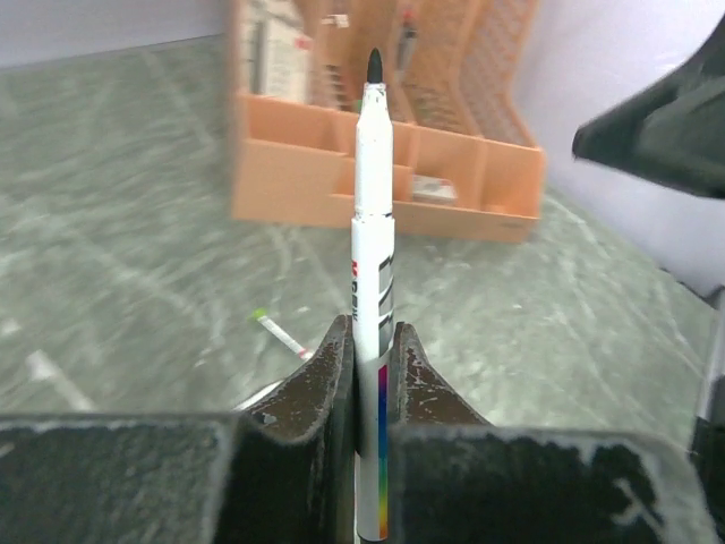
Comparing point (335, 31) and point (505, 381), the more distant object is point (335, 31).
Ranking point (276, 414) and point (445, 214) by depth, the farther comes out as point (445, 214).
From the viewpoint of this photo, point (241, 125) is 0.405 m away.
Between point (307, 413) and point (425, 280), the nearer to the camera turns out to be point (307, 413).
